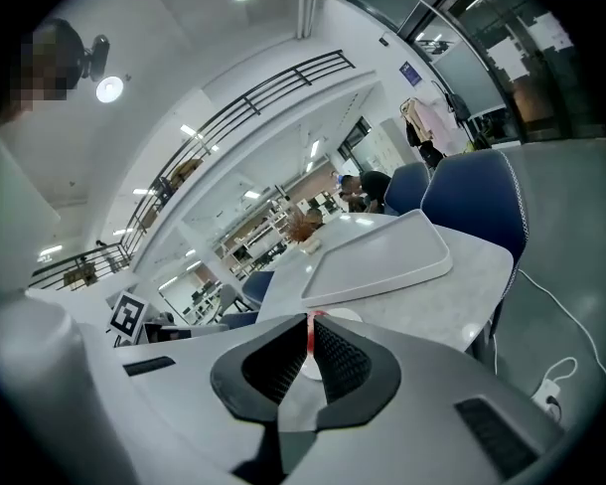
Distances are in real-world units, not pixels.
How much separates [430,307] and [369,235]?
337 millimetres

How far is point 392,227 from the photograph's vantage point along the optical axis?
43.4 cm

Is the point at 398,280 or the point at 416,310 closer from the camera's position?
the point at 416,310

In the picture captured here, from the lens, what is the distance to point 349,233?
705 mm

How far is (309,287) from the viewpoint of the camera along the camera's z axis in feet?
1.53

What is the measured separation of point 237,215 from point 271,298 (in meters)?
2.54

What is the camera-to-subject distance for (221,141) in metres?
2.56

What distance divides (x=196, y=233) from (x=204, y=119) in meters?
3.15

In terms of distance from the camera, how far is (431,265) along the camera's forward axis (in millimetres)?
209

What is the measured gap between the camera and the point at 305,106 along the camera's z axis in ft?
7.47

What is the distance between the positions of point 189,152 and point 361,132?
17.372 feet

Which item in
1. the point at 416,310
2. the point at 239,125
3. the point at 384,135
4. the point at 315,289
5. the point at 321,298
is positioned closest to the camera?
the point at 416,310

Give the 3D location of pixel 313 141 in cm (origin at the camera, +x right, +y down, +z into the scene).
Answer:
(31.8, -325.3, 430.5)

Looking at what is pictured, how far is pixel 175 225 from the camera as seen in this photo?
2661 millimetres

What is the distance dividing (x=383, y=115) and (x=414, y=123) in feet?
4.63

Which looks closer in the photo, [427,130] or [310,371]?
[310,371]

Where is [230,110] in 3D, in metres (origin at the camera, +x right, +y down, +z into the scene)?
(-1.534, -2.762, 2.399)

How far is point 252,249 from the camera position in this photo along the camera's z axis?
3018 millimetres

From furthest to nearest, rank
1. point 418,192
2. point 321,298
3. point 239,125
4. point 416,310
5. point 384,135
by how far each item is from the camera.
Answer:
point 384,135 > point 239,125 > point 418,192 > point 321,298 > point 416,310

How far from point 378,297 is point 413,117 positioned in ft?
10.99

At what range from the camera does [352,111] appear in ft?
11.79

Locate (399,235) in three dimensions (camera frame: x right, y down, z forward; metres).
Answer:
(0.275, -0.021, 0.382)

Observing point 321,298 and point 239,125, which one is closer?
point 321,298
